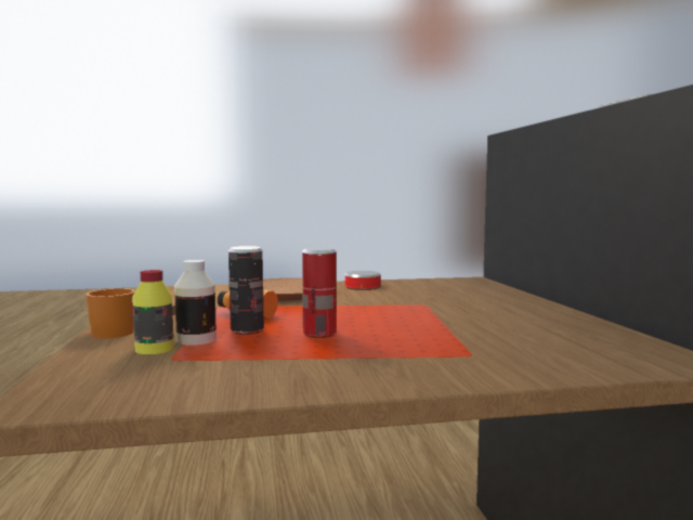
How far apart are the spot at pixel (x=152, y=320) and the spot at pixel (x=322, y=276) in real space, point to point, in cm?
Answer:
Approx. 25 centimetres.
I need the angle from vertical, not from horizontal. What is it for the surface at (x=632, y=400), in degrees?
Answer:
Approx. 1°.
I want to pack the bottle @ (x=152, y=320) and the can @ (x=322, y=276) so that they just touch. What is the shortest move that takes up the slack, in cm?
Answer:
Approx. 19 centimetres.
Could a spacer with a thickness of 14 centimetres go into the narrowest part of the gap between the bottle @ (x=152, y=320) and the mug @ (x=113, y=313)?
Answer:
No.
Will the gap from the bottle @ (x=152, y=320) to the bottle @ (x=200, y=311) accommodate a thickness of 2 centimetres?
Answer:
No.
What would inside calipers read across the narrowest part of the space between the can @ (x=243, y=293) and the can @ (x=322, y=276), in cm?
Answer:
Approx. 7 centimetres.
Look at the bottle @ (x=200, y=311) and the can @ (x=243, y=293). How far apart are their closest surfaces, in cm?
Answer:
Approx. 3 centimetres.
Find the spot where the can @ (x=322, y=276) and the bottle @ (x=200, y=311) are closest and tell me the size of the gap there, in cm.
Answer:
Approx. 13 centimetres.
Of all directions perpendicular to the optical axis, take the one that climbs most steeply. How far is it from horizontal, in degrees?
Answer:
Approx. 83°.
